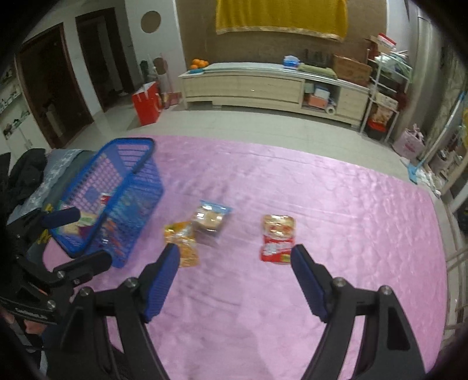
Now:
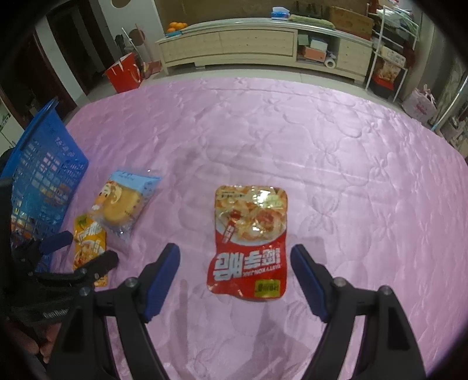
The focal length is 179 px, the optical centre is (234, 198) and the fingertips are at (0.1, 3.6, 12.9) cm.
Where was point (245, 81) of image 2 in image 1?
[271, 149]
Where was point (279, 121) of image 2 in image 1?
[292, 182]
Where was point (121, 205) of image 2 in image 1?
[214, 220]
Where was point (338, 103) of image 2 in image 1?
[329, 168]
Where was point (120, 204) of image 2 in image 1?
[216, 219]
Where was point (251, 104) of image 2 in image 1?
[276, 169]
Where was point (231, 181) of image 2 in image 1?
[268, 212]
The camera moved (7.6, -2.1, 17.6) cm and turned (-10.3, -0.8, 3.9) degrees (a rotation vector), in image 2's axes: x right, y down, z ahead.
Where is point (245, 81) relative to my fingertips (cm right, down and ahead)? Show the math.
Same point in image 1: (271, 149)
Lens distortion: too large to triangulate
Depth by eye ~ 25.3 cm
Right of the camera ~ 1.8 cm
Down from the camera ~ -19.7 cm
From the fingertips = (right, down, depth) - fingertips = (1.8, -19.7, 25.3) - (0.1, 3.6, 12.9) = (1.7, -23.3, 12.4) cm
Would the fingertips close on that exact spot? no
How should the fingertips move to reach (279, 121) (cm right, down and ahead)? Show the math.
Same point in image 1: (292, 182)
Lens distortion: too large to triangulate
Depth by eye ~ 20.0 cm
Right of the camera ~ 5.4 cm
Down from the camera ~ -9.5 cm
From the fingertips = (right, down, depth) - fingertips = (5.4, -9.5, 20.0) - (0.1, 3.6, 12.9) = (5.3, -13.1, 7.1) cm
Would the fingertips close on that exact spot? no
